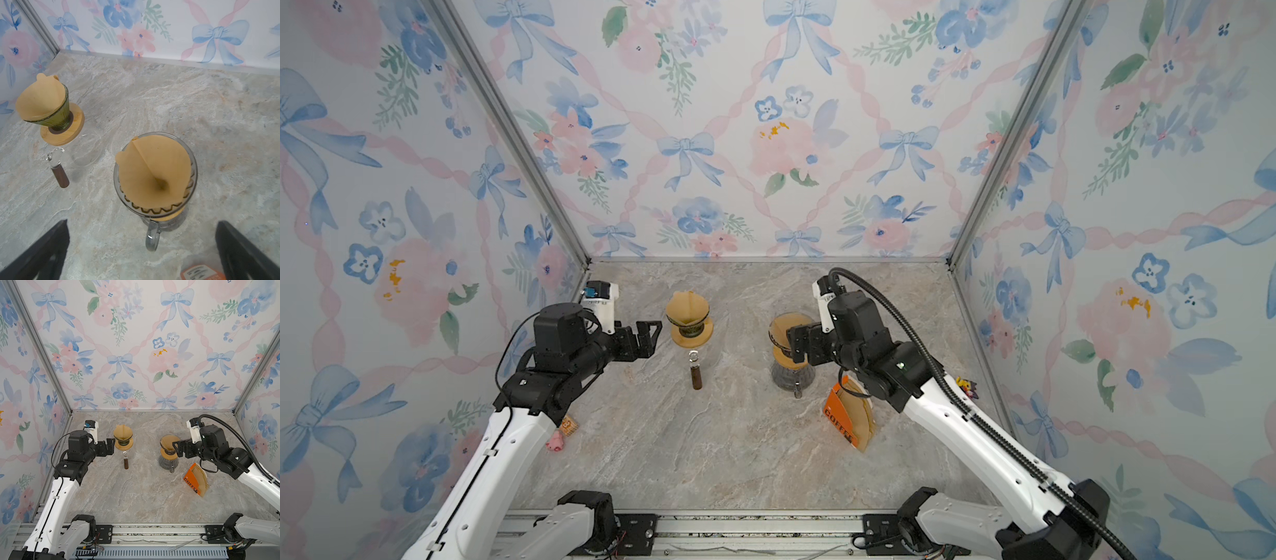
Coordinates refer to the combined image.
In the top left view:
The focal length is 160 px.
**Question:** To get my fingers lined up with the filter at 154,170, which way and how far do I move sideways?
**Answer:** Something like 2.0 cm right.

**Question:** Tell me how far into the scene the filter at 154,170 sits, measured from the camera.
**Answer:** About 25.4 cm.

